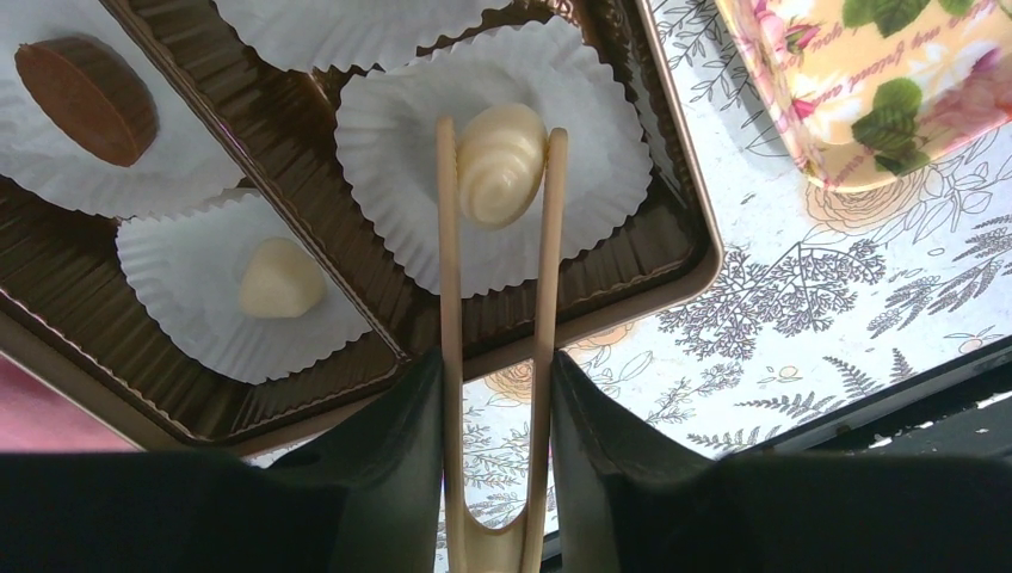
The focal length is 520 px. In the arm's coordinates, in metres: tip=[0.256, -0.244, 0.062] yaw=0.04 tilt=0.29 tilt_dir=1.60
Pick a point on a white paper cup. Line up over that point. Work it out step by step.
White paper cup: pixel (529, 65)
Going straight down, the gripper lands at: (501, 354)
Offset right in the picture ≈ 0.008 m
Offset up in the picture ≈ 0.072 m
Picture right, in the arm's axes = (cos(yaw), sin(yaw)) = (cos(0.04), sin(0.04)) = (0.999, 0.040)
Picture up, in the arm's axes = (-sin(yaw), cos(yaw)) = (-0.040, 0.999)
Move = offset right × picture right + offset up × picture up = 0.008 × (0.999, 0.040) + 0.072 × (-0.040, 0.999) = (0.005, 0.072) m
New position = tip + move = (0.256, -0.244) + (0.005, 0.072) = (0.261, -0.172) m
Length of the move = √(0.005² + 0.072²) = 0.072 m
Lined up already (within 0.02 m)? 0.072 ≥ 0.02, so no
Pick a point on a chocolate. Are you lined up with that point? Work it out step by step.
Chocolate: pixel (90, 92)
Going straight down, the gripper lands at: (501, 354)
Offset right in the picture ≈ -0.117 m
Offset up in the picture ≈ 0.066 m
Picture right, in the arm's axes = (cos(yaw), sin(yaw)) = (cos(0.04), sin(0.04)) = (0.999, 0.040)
Picture up, in the arm's axes = (-sin(yaw), cos(yaw)) = (-0.040, 0.999)
Move = offset right × picture right + offset up × picture up = -0.117 × (0.999, 0.040) + 0.066 × (-0.040, 0.999) = (-0.120, 0.061) m
New position = tip + move = (0.256, -0.244) + (-0.120, 0.061) = (0.136, -0.183) m
Length of the move = √((-0.120)² + 0.061²) = 0.135 m
Lined up (within 0.02 m)? 0.135 ≥ 0.02, so no
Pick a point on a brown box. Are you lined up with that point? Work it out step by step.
Brown box: pixel (79, 331)
Going straight down, the gripper lands at: (501, 354)
Offset right in the picture ≈ -0.137 m
Offset up in the picture ≈ -0.004 m
Picture right, in the arm's axes = (cos(yaw), sin(yaw)) = (cos(0.04), sin(0.04)) = (0.999, 0.040)
Picture up, in the arm's axes = (-sin(yaw), cos(yaw)) = (-0.040, 0.999)
Move = offset right × picture right + offset up × picture up = -0.137 × (0.999, 0.040) + (-0.004) × (-0.040, 0.999) = (-0.137, -0.009) m
New position = tip + move = (0.256, -0.244) + (-0.137, -0.009) = (0.119, -0.253) m
Length of the move = √((-0.137)² + (-0.009)²) = 0.137 m
Lined up (within 0.02 m)? 0.137 ≥ 0.02, so no
